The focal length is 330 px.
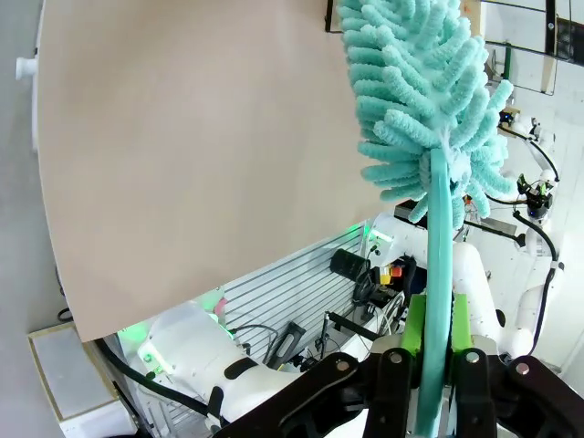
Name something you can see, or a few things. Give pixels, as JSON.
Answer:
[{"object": "chenille duster", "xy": [424, 82]}, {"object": "tan table", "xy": [182, 138]}]

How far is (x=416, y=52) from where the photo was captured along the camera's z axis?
0.470ft

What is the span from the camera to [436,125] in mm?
132

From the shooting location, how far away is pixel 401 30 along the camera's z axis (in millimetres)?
142
